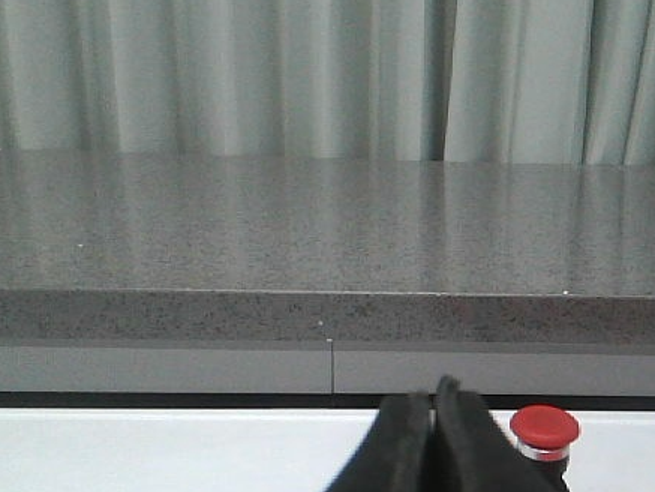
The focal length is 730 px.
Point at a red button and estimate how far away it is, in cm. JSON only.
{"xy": [543, 425], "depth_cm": 40.7}
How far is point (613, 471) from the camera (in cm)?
50.2
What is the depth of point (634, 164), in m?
1.089
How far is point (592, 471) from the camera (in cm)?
50.2
